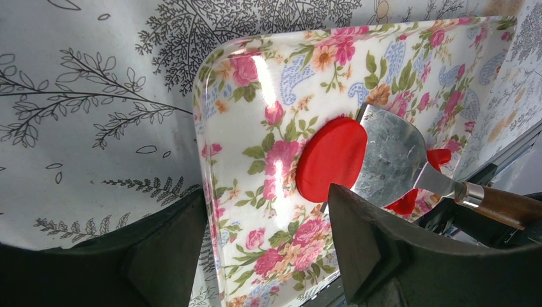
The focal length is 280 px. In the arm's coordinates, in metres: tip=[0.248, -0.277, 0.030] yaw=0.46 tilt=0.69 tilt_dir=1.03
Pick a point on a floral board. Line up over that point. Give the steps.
Floral board: pixel (281, 82)
Where the gripper would land: (251, 175)
Gap right in the picture ~ 0.019 m
Gap up in the picture ~ 0.052 m
Picture right, in the arm's axes = (cos(yaw), sin(yaw)) = (cos(0.46), sin(0.46)) = (0.896, 0.444)
Picture up, in the arm's axes = (-sin(yaw), cos(yaw)) = (-0.444, 0.896)
Move = gap right * picture right + gap up * picture up = 0.019 * (0.896, 0.444) + 0.052 * (-0.444, 0.896) = (-0.006, 0.055) m
New position = tip + move = (0.248, -0.277) + (-0.006, 0.055) = (0.242, -0.222) m
Distance to move = sqrt((-0.006)**2 + 0.055**2) = 0.055 m
Already lined up (within 0.02 m)? 0.055 >= 0.02, so no
